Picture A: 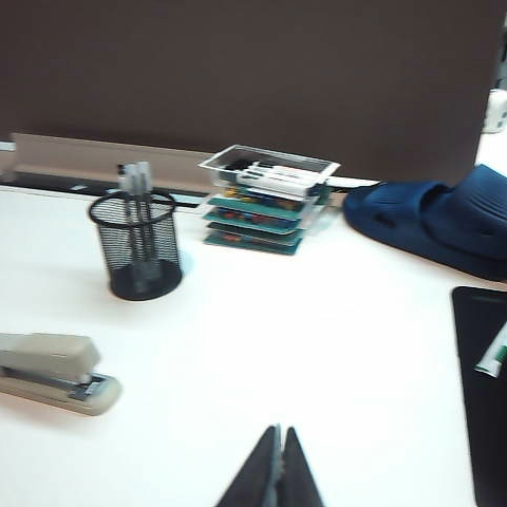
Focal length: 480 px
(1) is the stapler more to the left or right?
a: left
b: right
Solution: a
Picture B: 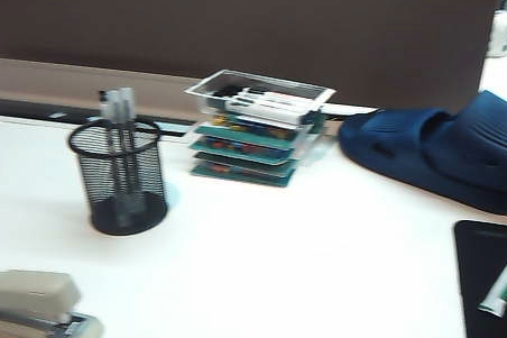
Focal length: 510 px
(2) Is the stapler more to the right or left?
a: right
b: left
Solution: b
